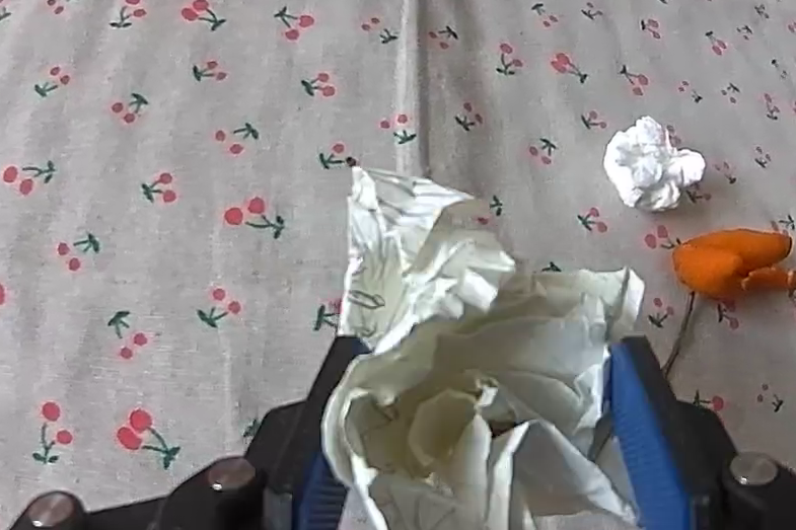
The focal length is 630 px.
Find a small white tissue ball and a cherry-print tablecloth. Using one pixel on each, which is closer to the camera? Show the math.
Small white tissue ball: at (652, 166), depth: about 23.2 cm
Cherry-print tablecloth: at (59, 169), depth: about 16.4 cm
Depths: 16.4 < 23.2
Answer: cherry-print tablecloth
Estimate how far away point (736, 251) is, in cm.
23.0
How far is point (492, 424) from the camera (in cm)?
9.7
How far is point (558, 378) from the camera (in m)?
0.112
